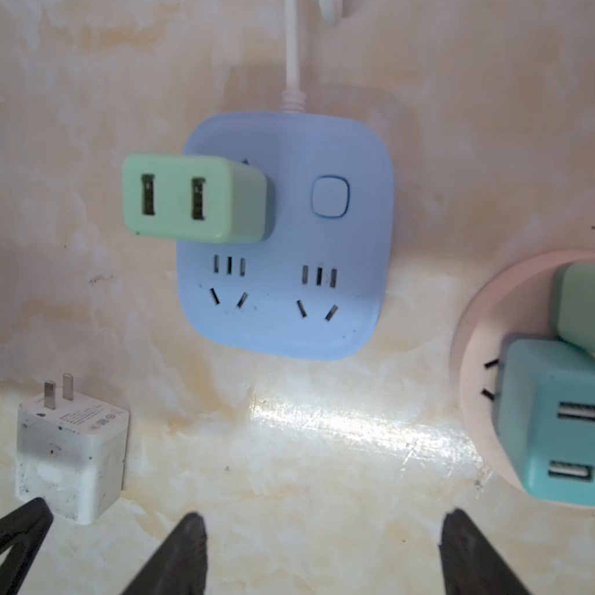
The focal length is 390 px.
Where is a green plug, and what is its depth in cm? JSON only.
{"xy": [191, 197], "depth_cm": 12.7}
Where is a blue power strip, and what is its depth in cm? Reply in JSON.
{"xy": [284, 296], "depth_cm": 17.4}
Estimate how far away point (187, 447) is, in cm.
23.5
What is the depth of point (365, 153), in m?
0.156
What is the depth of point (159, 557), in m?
0.078
